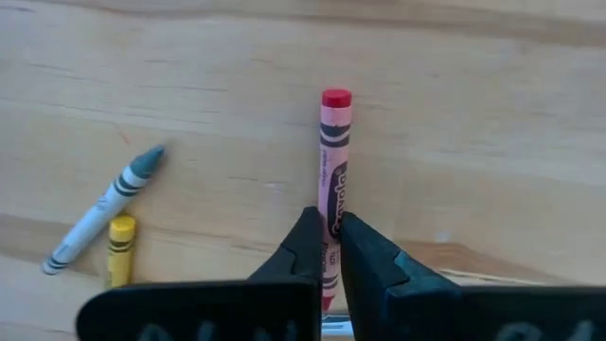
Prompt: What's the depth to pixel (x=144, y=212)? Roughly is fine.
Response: Roughly 5 inches.

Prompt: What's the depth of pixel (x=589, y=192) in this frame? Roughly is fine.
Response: Close to 4 inches.

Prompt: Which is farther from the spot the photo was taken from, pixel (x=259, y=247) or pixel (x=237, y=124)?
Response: That would be pixel (x=259, y=247).

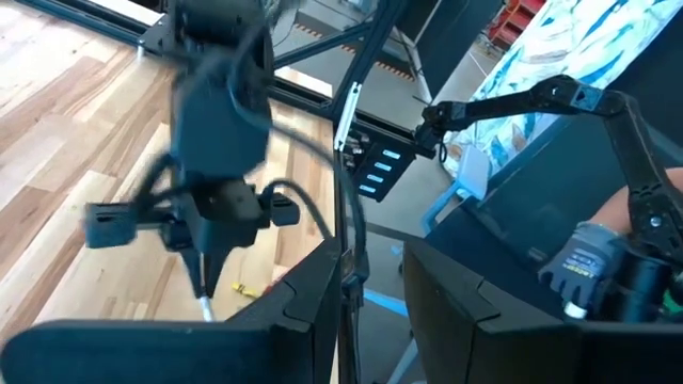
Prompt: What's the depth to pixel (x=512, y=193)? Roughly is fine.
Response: Roughly 51 inches.

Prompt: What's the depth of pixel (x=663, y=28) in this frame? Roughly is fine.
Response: Close to 65 inches.

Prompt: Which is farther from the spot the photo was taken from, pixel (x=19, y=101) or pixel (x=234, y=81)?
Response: That would be pixel (x=19, y=101).

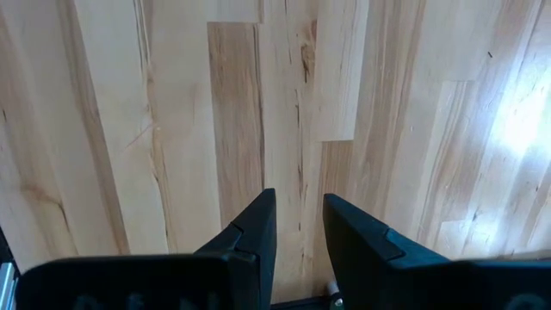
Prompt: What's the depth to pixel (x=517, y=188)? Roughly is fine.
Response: Roughly 14 inches.

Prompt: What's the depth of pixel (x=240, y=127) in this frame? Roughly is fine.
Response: Close to 10 inches.

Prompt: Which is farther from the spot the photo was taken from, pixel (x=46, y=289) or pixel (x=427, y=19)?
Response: That would be pixel (x=427, y=19).

